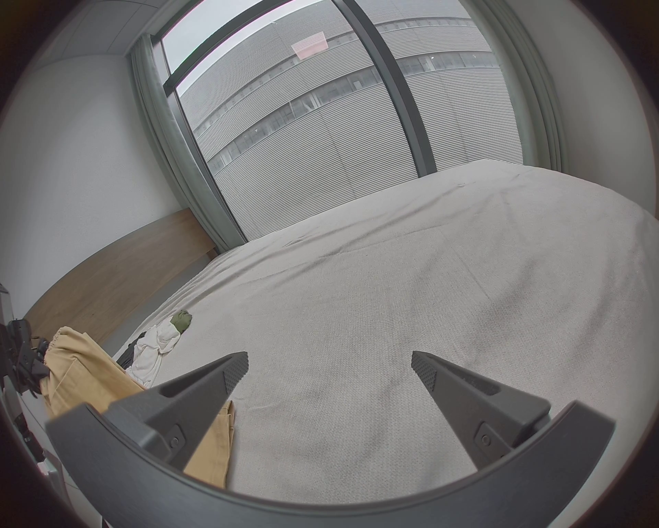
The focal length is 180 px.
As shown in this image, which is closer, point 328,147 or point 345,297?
point 345,297

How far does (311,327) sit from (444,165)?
110.8cm

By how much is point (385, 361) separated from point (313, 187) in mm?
1115

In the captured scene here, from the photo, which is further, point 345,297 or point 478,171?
point 478,171

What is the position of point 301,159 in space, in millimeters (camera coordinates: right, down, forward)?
(-171, -665, 1014)

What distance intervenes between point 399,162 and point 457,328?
1.091 m

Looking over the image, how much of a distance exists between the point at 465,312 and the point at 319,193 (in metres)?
1.095

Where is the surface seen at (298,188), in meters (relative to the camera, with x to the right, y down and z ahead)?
(-0.200, -0.503, 1.102)

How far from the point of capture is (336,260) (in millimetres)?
374

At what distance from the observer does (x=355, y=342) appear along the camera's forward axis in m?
0.184

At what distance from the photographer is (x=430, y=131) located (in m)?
0.744

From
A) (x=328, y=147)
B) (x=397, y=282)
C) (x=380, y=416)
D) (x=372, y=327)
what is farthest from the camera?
(x=328, y=147)

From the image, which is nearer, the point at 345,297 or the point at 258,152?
the point at 345,297

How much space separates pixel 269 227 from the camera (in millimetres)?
1257

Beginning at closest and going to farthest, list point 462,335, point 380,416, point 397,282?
point 380,416 → point 462,335 → point 397,282

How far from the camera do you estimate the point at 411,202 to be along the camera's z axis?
0.503m

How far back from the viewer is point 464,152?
75.0 cm

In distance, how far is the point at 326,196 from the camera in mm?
1099

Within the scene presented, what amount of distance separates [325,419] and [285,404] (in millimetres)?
48

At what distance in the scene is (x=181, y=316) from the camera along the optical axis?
42.7 cm

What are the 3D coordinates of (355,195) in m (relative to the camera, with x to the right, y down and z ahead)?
(0.163, -0.441, 1.066)

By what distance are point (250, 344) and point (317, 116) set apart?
1.193 metres

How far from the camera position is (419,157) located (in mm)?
832
